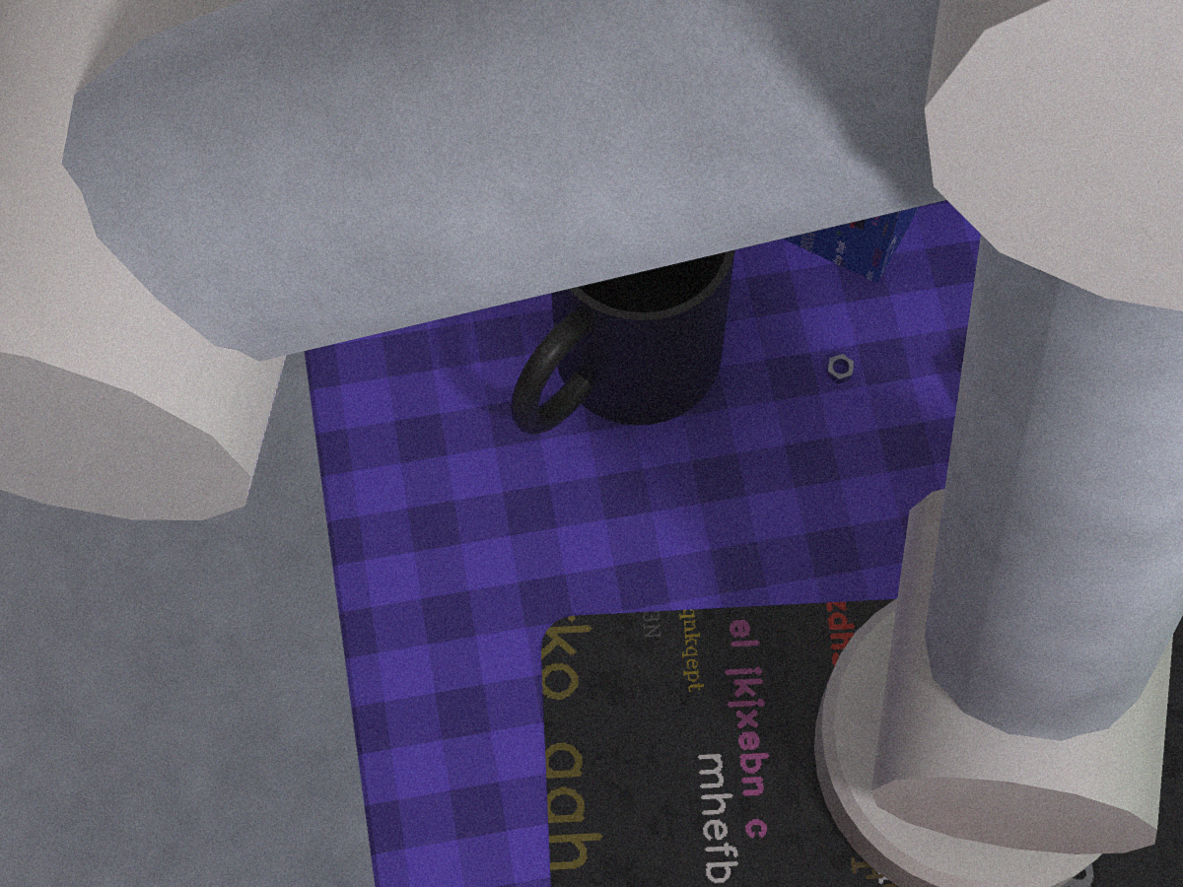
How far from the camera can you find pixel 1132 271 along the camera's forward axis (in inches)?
11.01

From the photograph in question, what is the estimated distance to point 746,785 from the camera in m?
0.711

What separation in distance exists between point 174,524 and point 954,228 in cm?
89.0

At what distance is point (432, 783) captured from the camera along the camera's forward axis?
713 mm

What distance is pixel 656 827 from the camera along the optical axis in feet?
2.313

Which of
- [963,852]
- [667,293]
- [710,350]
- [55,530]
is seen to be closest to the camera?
[963,852]

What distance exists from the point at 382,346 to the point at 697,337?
0.142 meters

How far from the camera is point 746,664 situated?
0.728 meters

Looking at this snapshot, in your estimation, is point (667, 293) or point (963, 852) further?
point (667, 293)

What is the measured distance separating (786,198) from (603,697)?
17.65 inches

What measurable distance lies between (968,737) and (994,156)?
33.6 centimetres

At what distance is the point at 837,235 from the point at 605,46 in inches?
19.26

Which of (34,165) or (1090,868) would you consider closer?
(34,165)

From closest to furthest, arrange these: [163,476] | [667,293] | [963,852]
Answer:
1. [163,476]
2. [963,852]
3. [667,293]

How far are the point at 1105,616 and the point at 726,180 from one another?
207mm

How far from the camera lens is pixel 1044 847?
62.2 cm

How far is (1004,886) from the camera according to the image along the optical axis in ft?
2.174

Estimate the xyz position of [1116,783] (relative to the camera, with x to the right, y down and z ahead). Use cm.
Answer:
(15.1, 9.8, 56.2)

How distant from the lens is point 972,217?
0.900ft

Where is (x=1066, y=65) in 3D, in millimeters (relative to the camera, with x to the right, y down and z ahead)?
(58, -46, 237)

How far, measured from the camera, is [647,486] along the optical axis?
0.756 metres

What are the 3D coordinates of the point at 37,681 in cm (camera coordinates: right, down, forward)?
(-42.2, 18.1, 148.7)
